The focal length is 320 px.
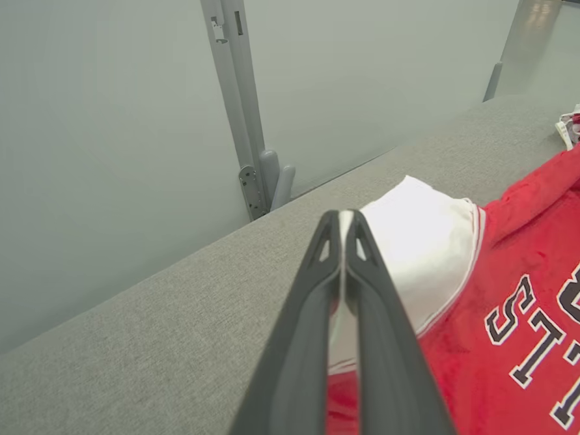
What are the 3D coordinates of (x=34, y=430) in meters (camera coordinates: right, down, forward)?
(-0.178, 0.149, 0.240)

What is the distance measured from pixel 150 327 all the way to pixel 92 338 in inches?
1.89

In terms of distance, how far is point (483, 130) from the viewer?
0.46m

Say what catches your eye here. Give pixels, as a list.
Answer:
- grey post (235,77)

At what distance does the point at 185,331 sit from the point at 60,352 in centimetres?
10.3

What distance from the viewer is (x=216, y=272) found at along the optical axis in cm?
31.9

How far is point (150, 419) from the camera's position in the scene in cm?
23.2

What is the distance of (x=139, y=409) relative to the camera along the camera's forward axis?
0.783ft

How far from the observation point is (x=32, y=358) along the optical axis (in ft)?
0.93

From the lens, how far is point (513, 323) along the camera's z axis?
0.23m

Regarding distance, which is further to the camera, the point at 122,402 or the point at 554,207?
the point at 554,207

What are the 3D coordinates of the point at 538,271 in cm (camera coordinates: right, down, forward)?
(23.0, 5.1, 26.4)

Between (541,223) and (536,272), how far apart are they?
0.225 feet

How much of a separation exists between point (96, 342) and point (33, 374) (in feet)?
0.16

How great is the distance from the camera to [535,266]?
0.27m

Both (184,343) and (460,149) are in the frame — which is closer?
(184,343)

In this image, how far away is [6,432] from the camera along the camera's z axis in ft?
0.80
